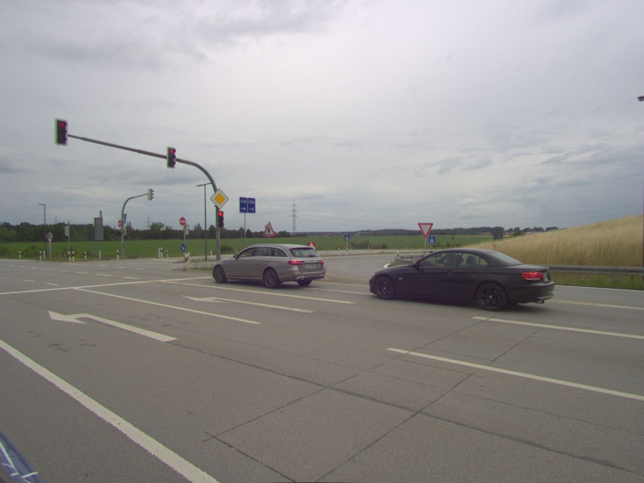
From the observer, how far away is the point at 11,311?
29.6 ft

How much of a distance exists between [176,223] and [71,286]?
827 inches

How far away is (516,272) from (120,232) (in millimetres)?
40788

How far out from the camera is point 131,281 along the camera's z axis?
17.2 metres

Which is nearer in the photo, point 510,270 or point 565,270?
point 510,270

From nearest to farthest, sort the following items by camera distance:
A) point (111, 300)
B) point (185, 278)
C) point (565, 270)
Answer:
point (111, 300) < point (565, 270) < point (185, 278)

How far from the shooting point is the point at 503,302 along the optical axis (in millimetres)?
8826

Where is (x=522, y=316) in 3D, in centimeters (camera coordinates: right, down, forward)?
(411, 150, 832)

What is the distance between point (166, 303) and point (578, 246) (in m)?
22.4

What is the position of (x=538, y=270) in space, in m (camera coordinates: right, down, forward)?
(4.53, 0.59, 8.50)

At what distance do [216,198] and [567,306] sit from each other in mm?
17719

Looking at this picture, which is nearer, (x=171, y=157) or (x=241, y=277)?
(x=241, y=277)

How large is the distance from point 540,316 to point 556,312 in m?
0.69

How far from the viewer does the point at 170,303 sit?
33.3 ft

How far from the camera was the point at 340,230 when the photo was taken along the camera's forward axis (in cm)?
5604

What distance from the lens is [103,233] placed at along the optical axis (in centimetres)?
4160

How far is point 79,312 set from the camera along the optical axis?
348 inches

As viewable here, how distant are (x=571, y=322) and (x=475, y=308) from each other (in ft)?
6.81

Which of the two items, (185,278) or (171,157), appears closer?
(185,278)

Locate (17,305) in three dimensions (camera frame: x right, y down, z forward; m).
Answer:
(-7.69, 1.56, 10.00)

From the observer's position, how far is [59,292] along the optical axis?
42.2 feet

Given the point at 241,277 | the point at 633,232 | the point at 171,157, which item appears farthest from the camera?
the point at 633,232

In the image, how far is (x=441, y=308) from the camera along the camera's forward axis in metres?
9.36
